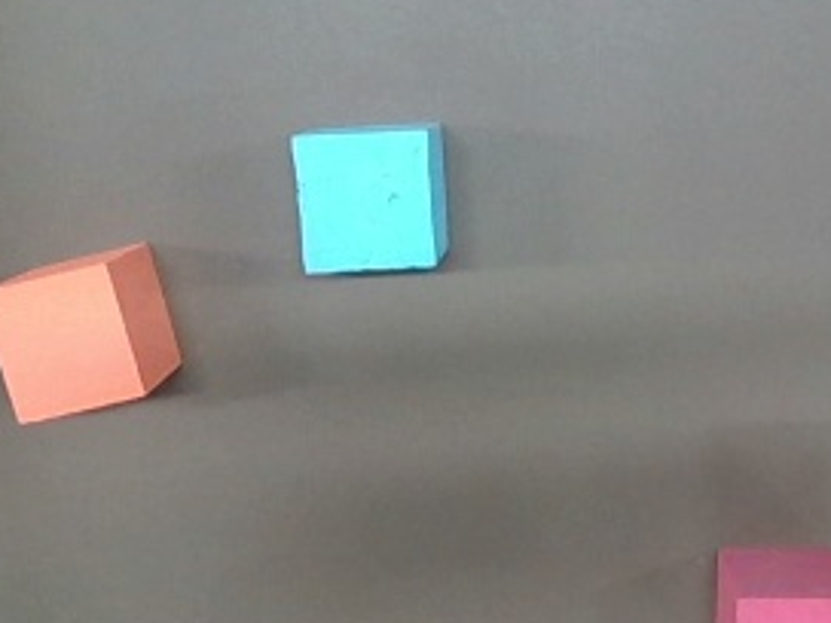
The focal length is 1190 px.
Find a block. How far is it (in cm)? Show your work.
Position in the image: (84, 337)
Edge pixels: (62, 265), (102, 406)
Span in the image = √((102 - 62)² + (406 - 265)²) = 147 px
True span ≈ 6.4 cm
Distance from the camera = focal length × true span / span in the image = 1190 × 6.4 / 147 = 51.8 cm
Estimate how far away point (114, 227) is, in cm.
56.9
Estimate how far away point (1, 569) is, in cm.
60.4
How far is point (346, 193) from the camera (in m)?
0.50
